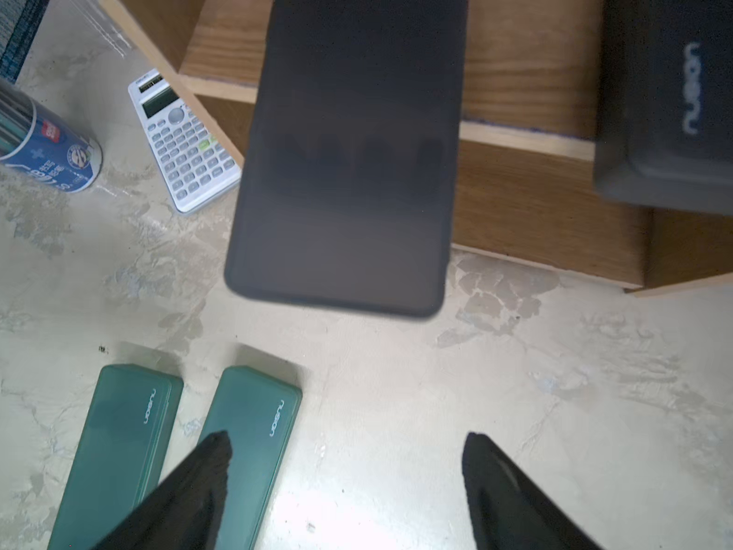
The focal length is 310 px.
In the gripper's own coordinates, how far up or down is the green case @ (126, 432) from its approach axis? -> down by 0.148m
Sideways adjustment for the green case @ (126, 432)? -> left by 0.194m
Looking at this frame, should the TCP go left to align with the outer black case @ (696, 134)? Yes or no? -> no
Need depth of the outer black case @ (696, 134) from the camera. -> 0.087m
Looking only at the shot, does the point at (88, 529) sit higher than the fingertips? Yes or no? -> no
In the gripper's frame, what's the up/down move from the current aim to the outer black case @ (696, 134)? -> up by 0.082m
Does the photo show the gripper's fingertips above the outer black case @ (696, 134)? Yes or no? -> no
